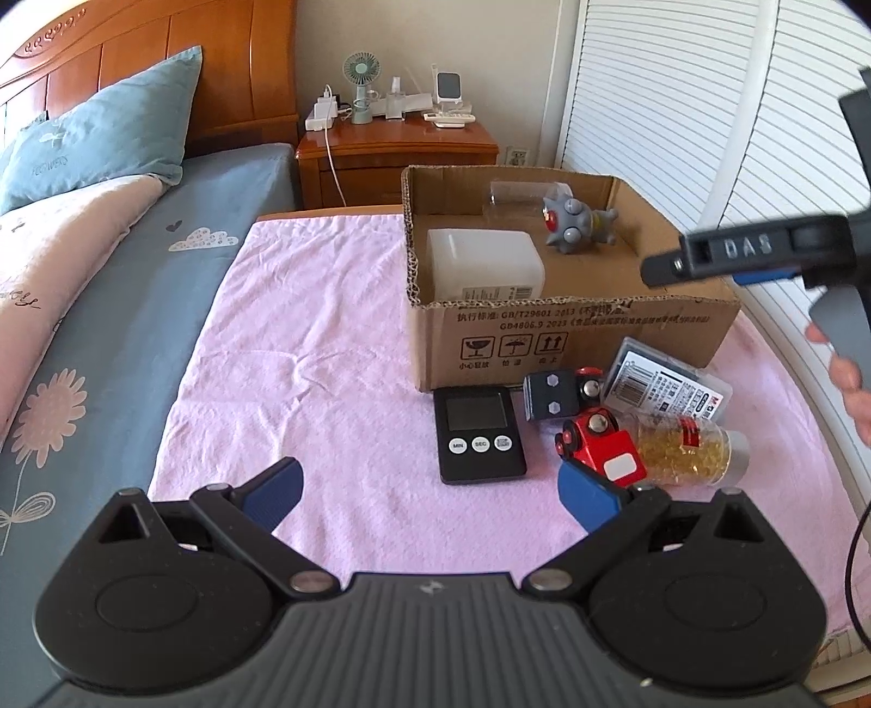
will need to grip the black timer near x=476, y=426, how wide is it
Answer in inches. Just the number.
2.0
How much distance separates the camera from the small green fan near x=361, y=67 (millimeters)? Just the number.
851
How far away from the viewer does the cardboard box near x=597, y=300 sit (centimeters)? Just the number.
23.2
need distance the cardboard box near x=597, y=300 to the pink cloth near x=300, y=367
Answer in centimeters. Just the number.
21.2
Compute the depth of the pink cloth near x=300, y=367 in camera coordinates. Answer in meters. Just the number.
0.293
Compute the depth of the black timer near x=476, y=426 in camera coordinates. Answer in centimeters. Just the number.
25.3
